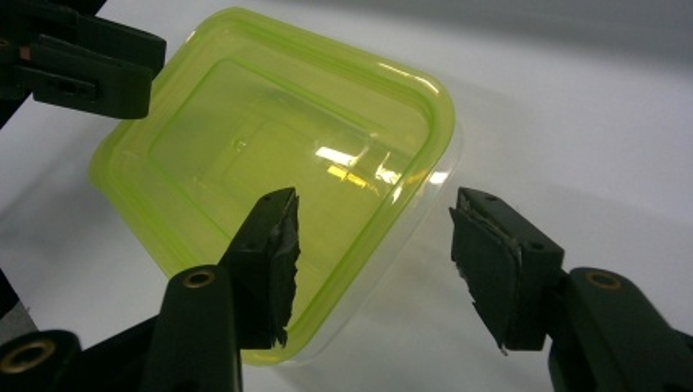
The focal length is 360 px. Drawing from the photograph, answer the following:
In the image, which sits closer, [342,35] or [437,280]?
[437,280]

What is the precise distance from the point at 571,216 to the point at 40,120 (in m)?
0.410

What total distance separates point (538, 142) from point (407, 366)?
104 mm

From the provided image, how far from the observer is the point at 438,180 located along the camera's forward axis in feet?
0.514

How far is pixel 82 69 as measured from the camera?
146 mm

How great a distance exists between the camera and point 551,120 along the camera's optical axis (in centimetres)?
14.7

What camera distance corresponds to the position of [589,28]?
0.155m

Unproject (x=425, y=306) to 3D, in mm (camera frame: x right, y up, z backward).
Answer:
(32, -44, -140)

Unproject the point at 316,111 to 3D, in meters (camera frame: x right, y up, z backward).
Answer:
(-0.015, 0.043, -0.184)

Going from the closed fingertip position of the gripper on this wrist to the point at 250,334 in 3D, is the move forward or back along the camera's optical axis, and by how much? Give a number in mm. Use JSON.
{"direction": "back", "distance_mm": 42}

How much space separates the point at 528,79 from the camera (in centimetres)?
15.8

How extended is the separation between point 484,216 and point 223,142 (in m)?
0.150

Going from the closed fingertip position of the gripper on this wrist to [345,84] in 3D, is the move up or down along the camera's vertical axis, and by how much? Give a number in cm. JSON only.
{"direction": "up", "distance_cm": 6.3}

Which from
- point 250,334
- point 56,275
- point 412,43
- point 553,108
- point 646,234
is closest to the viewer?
point 250,334

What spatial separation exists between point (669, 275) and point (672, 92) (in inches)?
2.76

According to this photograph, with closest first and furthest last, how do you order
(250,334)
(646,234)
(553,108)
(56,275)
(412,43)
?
1. (250,334)
2. (646,234)
3. (553,108)
4. (412,43)
5. (56,275)

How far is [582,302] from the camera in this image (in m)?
0.061

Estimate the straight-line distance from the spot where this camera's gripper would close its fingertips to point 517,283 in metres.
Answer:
0.050

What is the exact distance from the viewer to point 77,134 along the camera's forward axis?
284 mm

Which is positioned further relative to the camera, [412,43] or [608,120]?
[412,43]

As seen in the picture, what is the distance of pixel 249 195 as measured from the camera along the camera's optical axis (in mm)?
186

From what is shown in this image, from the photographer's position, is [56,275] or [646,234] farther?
[56,275]

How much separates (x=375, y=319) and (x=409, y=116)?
0.300ft

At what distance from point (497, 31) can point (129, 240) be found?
0.780ft

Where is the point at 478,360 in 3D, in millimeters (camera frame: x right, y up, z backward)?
(48, -59, -127)

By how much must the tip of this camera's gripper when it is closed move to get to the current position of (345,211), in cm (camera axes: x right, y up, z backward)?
(-0.9, -0.1, -5.4)

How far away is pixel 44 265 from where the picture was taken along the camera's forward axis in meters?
0.240
